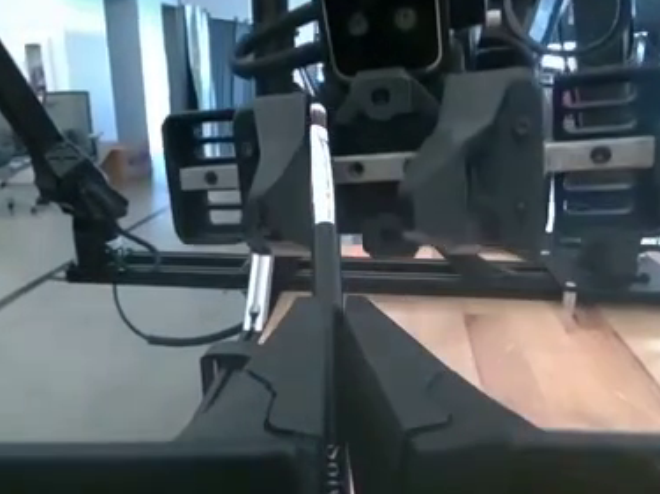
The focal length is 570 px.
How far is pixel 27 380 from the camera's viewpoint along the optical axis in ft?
6.570

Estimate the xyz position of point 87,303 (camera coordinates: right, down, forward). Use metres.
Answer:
(-1.193, 0.277, 2.706)

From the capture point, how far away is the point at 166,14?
509.3 cm

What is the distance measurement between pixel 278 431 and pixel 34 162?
72.1cm

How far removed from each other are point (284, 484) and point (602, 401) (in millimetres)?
479

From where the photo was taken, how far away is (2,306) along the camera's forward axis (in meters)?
2.656

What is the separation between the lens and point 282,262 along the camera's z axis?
65.7 cm

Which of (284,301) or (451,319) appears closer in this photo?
(451,319)

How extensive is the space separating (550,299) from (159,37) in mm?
5210

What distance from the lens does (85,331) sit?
2406mm

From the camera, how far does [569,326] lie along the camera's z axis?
0.578 metres

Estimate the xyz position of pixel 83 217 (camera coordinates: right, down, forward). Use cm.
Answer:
(-30.8, -3.7, 68.4)

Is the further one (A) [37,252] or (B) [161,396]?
(A) [37,252]

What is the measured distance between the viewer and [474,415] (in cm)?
6.6

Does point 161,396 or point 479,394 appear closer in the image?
point 479,394

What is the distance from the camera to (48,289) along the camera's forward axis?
9.472 feet

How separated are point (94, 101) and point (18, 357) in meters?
3.385
